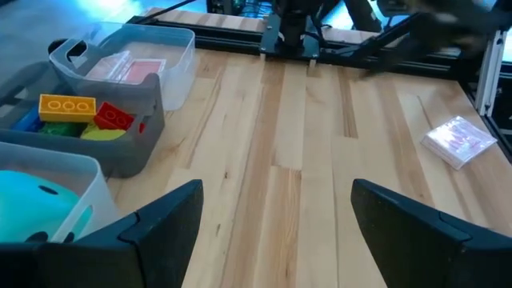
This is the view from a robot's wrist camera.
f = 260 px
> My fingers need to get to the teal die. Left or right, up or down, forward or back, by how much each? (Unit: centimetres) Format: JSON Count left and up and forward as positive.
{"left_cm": 19.8, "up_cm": -6.5, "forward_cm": 9.2}
